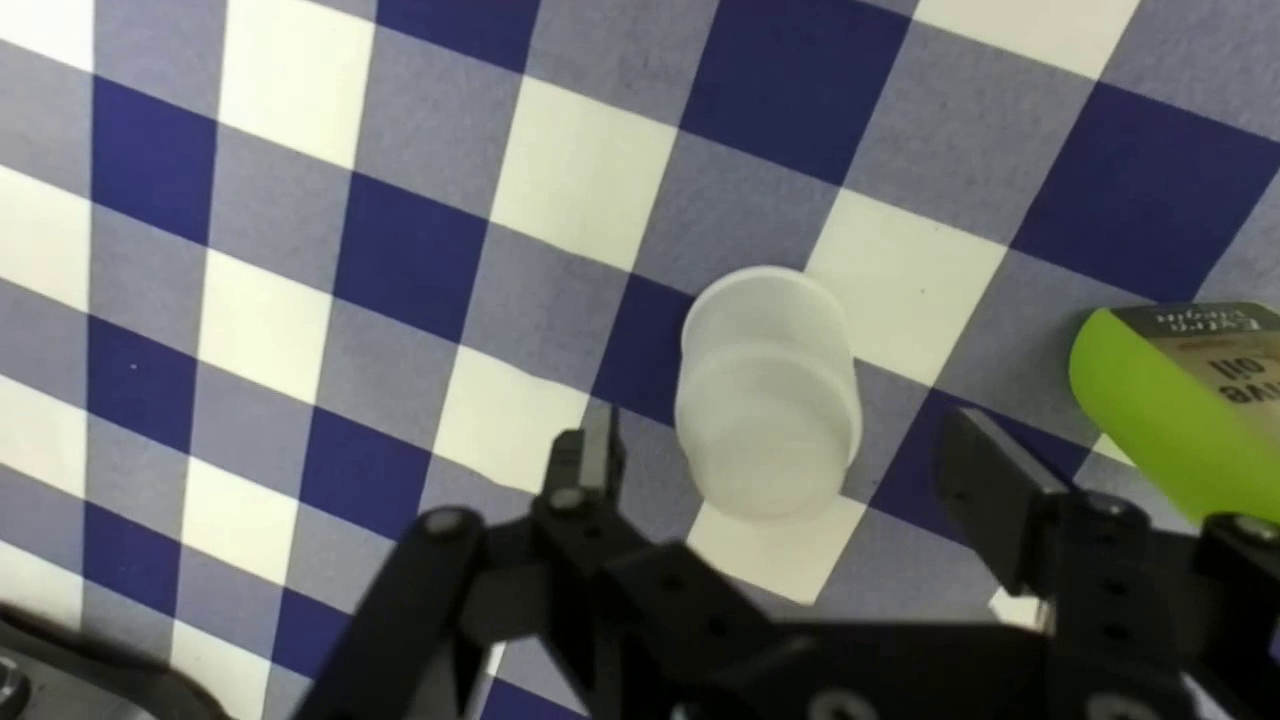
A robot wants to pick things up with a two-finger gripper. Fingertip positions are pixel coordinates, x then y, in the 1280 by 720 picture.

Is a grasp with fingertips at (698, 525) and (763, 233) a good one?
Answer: Yes

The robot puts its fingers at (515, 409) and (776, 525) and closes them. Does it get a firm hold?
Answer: No

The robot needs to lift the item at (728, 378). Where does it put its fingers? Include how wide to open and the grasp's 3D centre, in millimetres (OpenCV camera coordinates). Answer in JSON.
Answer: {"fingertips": [[674, 450], [869, 314]], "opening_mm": 55, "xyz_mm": [28, 6, 164]}

